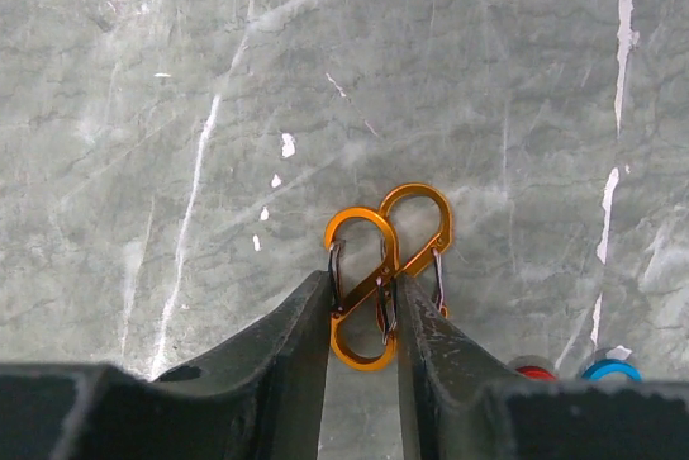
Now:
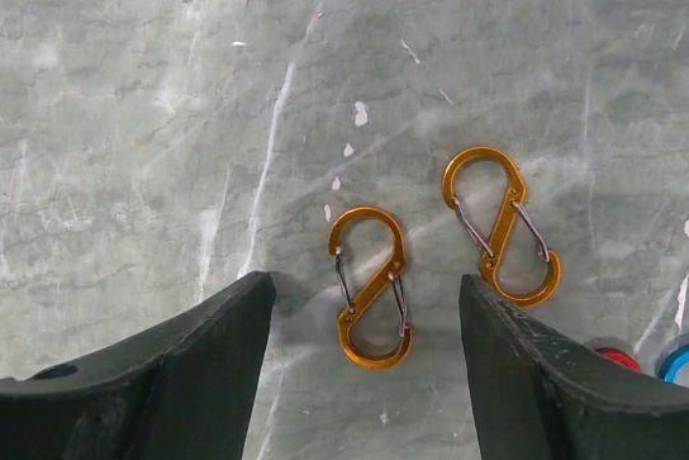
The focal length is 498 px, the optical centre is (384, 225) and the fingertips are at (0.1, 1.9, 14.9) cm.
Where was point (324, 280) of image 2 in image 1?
[254, 310]
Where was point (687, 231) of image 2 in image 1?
[599, 254]
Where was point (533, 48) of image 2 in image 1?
[454, 84]
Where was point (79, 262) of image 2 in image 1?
out of view
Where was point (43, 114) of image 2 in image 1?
out of view
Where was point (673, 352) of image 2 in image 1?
[590, 368]
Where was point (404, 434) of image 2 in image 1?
[339, 459]
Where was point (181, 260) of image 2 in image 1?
[104, 293]
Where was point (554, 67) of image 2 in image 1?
[473, 102]
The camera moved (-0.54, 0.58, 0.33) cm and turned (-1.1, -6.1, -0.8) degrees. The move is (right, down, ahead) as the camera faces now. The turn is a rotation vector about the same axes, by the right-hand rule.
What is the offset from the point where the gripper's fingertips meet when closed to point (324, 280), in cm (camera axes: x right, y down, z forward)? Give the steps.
Match in image 1: (254, 310)
Lens distortion: small
Corrected for the turn = (254, 310) rotated by (1.1, 6.1, 0.8) degrees = (309, 297)
Shift in y = 297 - 280 = 17 px
Pixels from centre = 297 - 225 = 72 px
Depth = (focal length * move down - pixels from centre * move ahead) / shift = (498 * 0.58 - 72 * 0.33) / 17 = (288.84 - 23.76) / 17 = 265.08 / 17 = 15.6 cm
Right of the camera = (x - centre x) * depth / focal length = (324 - 384) * 15.6 / 498 = -1.9 cm
Down from the camera = (y - centre y) * depth / focal length = (280 - 225) * 15.6 / 498 = 1.7 cm
From the fingertips = (right, down, depth) - fingertips = (-1.9, 1.7, 15.6) - (0.1, 1.9, 14.9) = (-2.0, -0.2, 0.7) cm
Between the fingers? maybe
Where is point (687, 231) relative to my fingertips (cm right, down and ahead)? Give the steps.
Match in image 1: (599, 254)
Lens distortion: small, but the point shifts too little to triangulate reliably
Depth: about 14.9 cm
Right of the camera = (x - centre x) * depth / focal length = (687 - 384) * 14.9 / 498 = 9.1 cm
Down from the camera = (y - centre y) * depth / focal length = (231 - 225) * 14.9 / 498 = 0.2 cm
From the fingertips = (right, down, depth) - fingertips = (9.1, 0.2, 14.9) - (0.1, 1.9, 14.9) = (9.0, -1.7, 0.0) cm
Between the fingers? no
